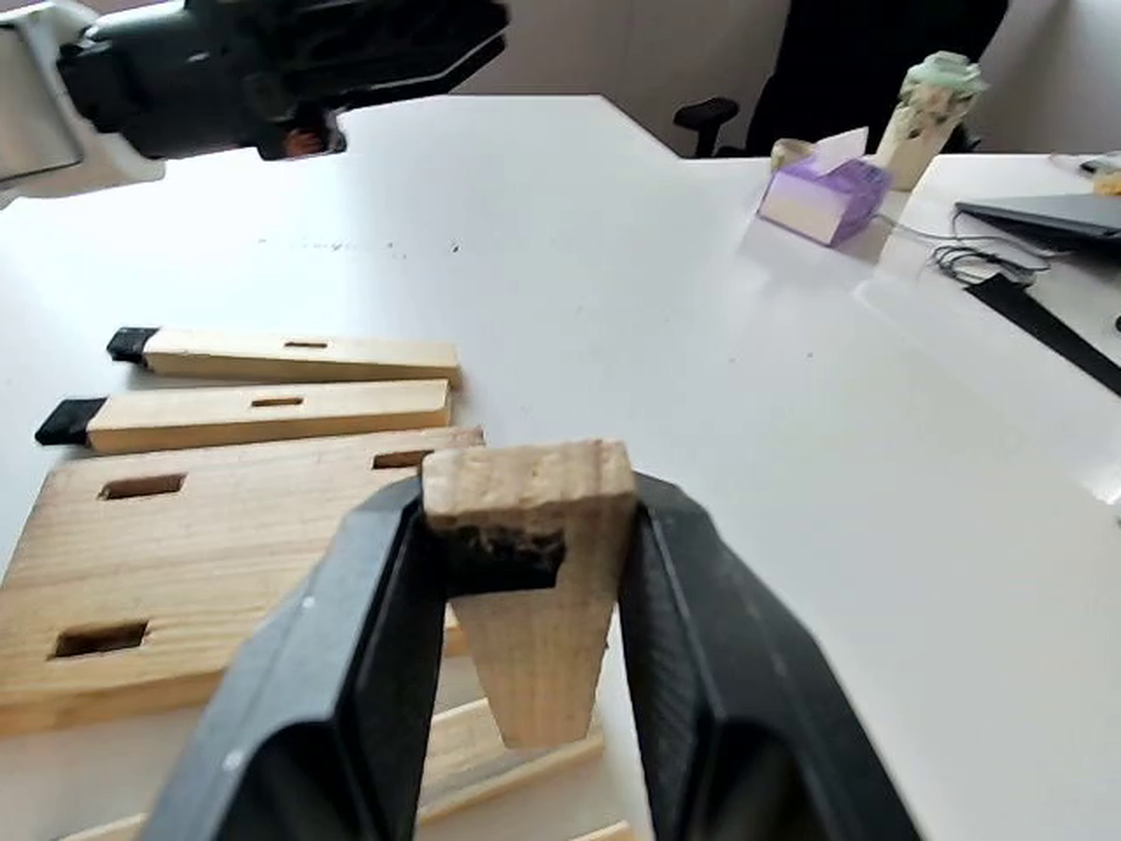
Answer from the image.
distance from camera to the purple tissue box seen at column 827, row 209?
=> About 22.9 in.
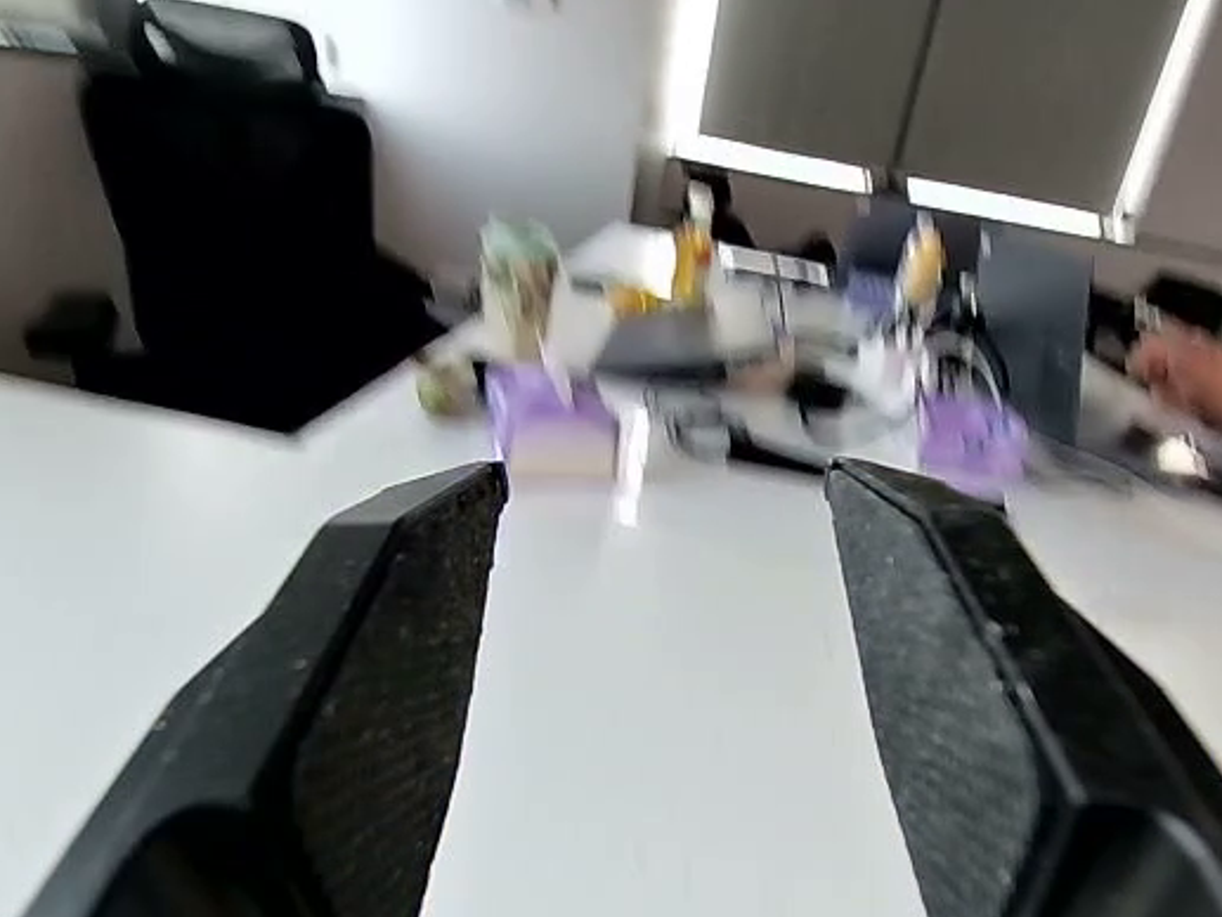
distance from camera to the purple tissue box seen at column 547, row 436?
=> About 22.8 in.
